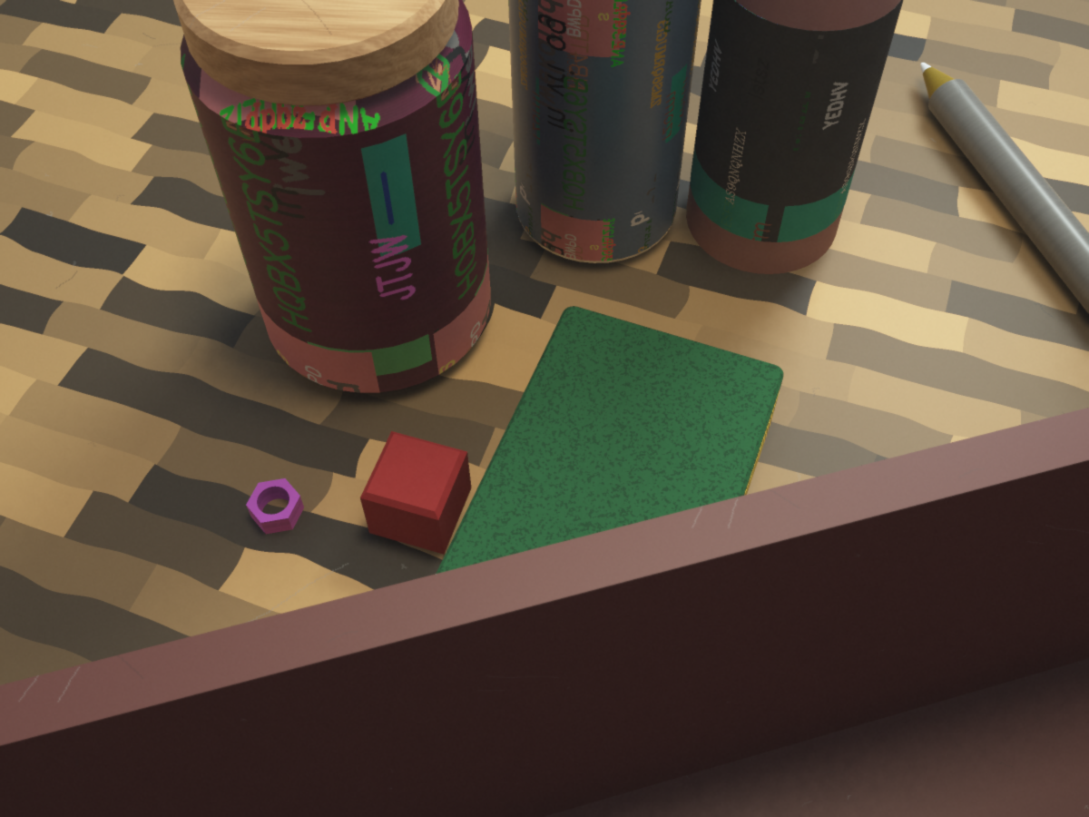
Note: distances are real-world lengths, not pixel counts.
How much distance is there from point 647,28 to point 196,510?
0.179 m

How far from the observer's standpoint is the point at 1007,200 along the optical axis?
1.263 ft

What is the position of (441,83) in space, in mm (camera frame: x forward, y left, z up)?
(272, 24, 75)

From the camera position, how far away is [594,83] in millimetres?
316

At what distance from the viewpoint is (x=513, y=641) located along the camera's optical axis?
19.1 centimetres

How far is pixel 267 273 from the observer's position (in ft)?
1.028

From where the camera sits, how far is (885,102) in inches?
16.66

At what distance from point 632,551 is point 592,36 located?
16.6 cm

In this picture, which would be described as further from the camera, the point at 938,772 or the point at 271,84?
the point at 938,772

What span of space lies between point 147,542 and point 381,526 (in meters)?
0.066

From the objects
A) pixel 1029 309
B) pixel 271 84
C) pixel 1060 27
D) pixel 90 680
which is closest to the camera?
pixel 90 680

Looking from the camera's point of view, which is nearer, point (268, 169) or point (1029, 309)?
point (268, 169)

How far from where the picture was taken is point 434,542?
31.6 centimetres

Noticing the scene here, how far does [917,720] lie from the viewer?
0.957ft

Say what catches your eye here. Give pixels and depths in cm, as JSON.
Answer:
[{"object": "cube", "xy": [416, 492], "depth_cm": 30.8}]

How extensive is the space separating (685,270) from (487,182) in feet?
0.250

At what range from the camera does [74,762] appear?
18.2 cm

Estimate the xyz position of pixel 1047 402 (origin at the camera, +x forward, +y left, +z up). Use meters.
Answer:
(0.349, -0.149, 0.002)
